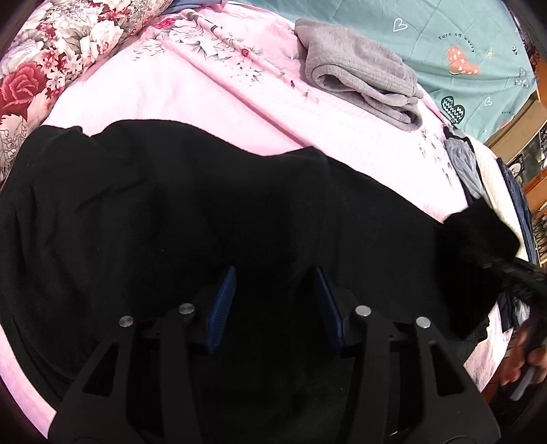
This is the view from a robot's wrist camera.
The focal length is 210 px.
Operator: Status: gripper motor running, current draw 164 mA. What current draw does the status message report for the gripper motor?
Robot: The status message reports a current draw of 164 mA.
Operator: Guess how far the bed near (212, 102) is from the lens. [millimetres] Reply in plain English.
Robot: Roughly 183 mm.
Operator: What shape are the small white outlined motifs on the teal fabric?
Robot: Heart-shaped
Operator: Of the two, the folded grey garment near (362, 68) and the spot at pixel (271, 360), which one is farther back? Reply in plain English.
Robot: The folded grey garment near (362, 68) is further away.
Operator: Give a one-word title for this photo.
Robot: Laundry
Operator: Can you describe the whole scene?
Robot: A large piece of black fabric is spread over a pink floral sheet, with gripper fingers in the foreground. A folded grey cloth, a patterned floral item and a light teal fabric with hearts lie around it. At the right edge, a blurry hand or gripper is near a bunched part of the black fabric.
